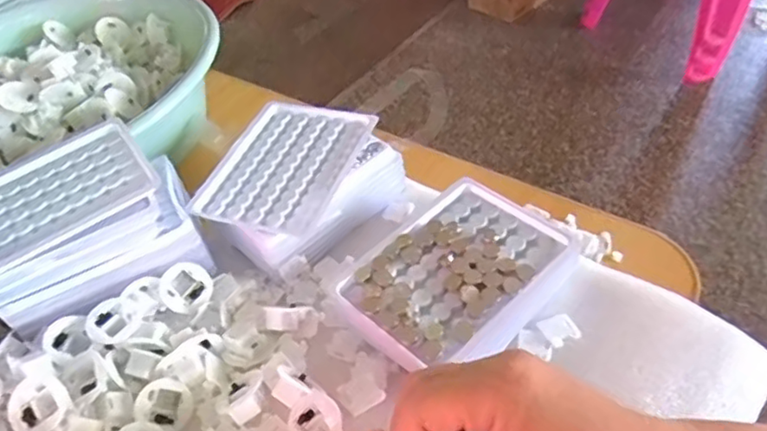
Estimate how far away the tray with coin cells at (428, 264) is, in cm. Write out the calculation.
Opposite edges: (380, 351), (543, 219)
True span ~ 12.9 cm
Apparent span = sqrt((543 - 380)**2 + (351 - 219)**2) = 210 px
Focal length ~ 630 px
Depth = focal length * true span / apparent span = 630 * 12.9 / 210 = 38.7 cm
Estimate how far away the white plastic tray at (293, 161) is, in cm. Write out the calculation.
Opposite edges: (186, 210), (377, 119)
True span ~ 15.6 cm
Apparent span = sqrt((377 - 186)**2 + (210 - 119)**2) = 212 px
Depth = focal length * true span / apparent span = 630 * 15.6 / 212 = 46.4 cm
